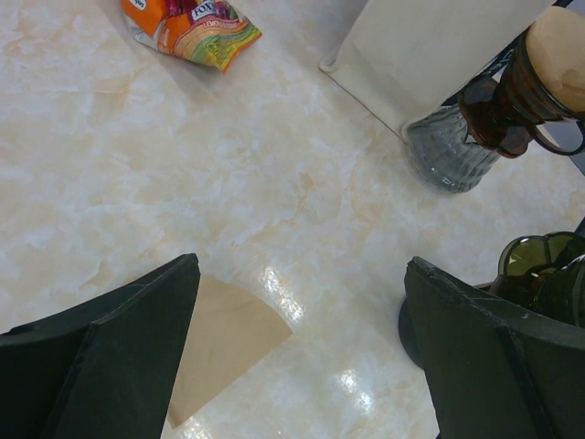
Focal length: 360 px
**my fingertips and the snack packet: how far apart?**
about 275 mm

